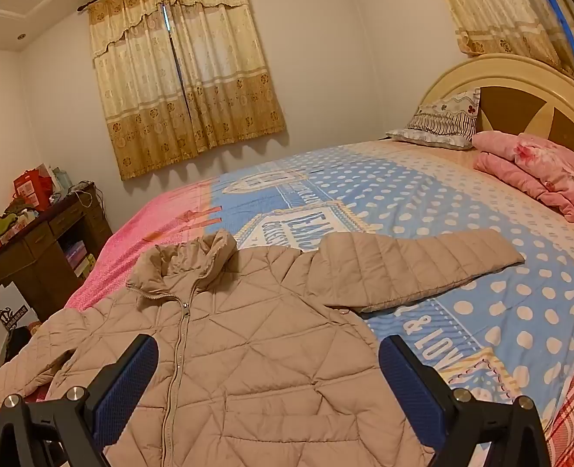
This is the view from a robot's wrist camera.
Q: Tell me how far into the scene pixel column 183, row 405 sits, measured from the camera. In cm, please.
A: roughly 24.3 centimetres
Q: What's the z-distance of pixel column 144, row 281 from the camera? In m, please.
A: roughly 0.439 metres
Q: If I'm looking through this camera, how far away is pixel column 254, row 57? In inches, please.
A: roughly 70.5 inches
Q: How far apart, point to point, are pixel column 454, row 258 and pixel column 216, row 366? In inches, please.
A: roughly 16.2 inches
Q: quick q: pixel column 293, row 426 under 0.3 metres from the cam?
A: yes
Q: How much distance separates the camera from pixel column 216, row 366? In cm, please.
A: roughly 29.8 centimetres
